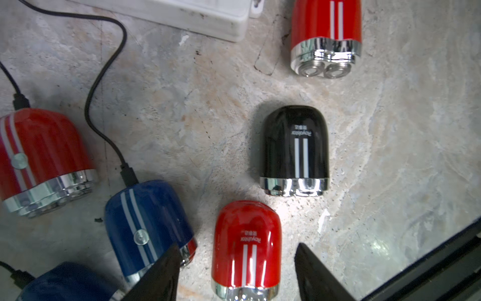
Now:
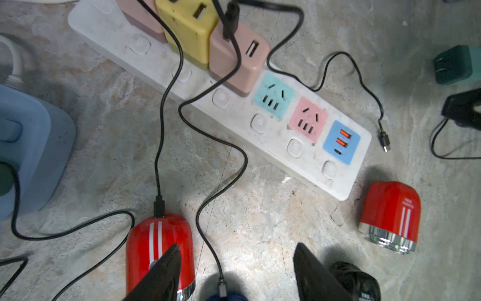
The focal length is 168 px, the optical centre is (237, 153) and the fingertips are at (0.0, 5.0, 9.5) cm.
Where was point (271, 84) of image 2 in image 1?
out of view
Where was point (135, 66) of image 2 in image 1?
out of view
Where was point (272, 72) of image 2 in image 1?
out of view
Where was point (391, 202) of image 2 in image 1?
[311, 0]
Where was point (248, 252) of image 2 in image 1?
[161, 137]
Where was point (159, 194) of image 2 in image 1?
[18, 92]
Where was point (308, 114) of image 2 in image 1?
out of view
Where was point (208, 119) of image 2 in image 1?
out of view
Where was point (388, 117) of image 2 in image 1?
out of view
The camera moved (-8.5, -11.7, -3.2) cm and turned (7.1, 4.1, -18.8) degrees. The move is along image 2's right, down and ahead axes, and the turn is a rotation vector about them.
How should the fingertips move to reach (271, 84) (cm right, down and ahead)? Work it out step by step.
Same point in image 1: out of view, so can't triangulate
Depth by eye ≈ 16.9 cm
Right of the camera ≈ 3.5 cm
Down from the camera ≈ -6.4 cm
Offset = (right, down, depth) − fingertips = (3.5, -6.4, 16.9) − (0.0, 5.0, 9.5) = (3.5, -11.4, 7.4) cm
Between the fingers? no
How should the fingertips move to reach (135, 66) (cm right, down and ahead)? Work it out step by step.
Same point in image 1: out of view, so can't triangulate
Depth by eye ≈ 14.8 cm
Right of the camera ≈ -9.0 cm
Down from the camera ≈ -7.1 cm
Offset = (right, down, depth) − fingertips = (-9.0, -7.1, 14.8) − (0.0, 5.0, 9.5) = (-9.0, -12.1, 5.3) cm
Between the fingers? no
